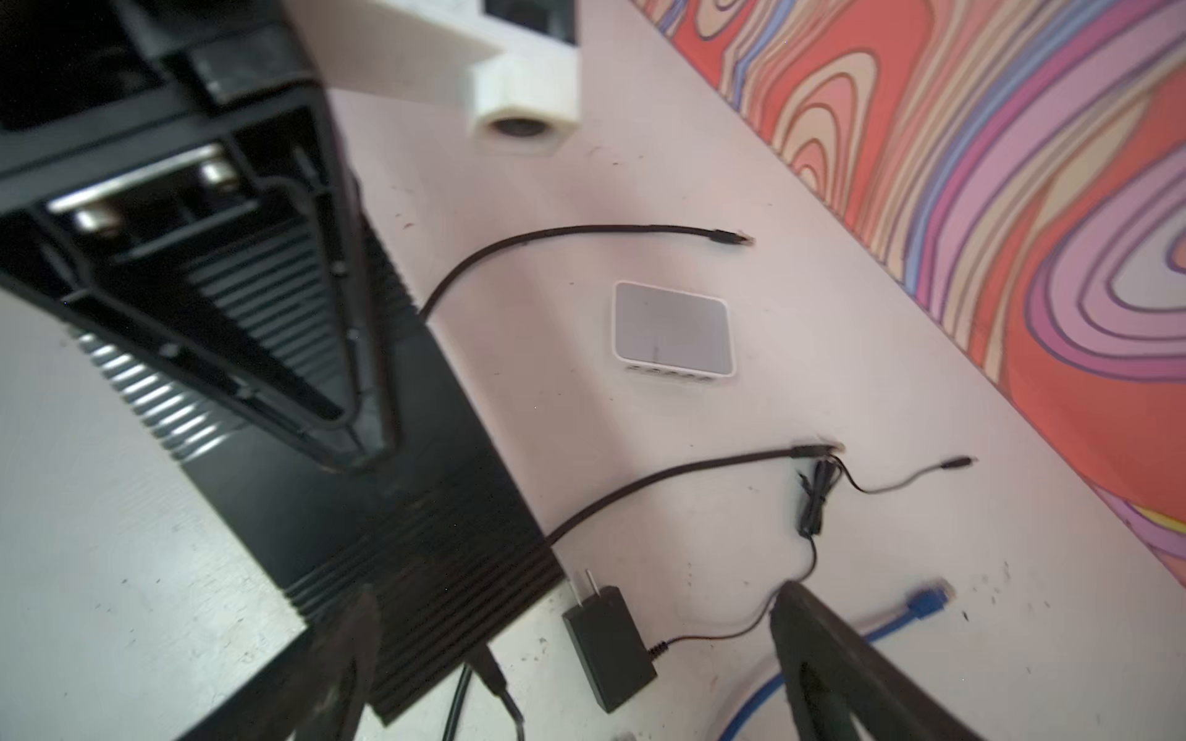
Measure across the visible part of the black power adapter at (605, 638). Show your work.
Physical size ≈ 3.6 cm
Edge pixels: (576, 650), (636, 626)
Apparent size = √((636 − 576)² + (650 − 626)²) = 65 px
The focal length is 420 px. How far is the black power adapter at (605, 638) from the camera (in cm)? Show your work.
Depth = focal length × physical size ÷ apparent size = 420 × 3.6 ÷ 65 = 23.3 cm
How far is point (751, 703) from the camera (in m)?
0.254
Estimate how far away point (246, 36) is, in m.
0.079
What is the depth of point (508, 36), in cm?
11.6
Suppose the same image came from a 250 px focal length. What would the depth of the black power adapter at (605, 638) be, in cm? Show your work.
Depth = focal length × physical size ÷ apparent size = 250 × 3.6 ÷ 65 = 13.8 cm
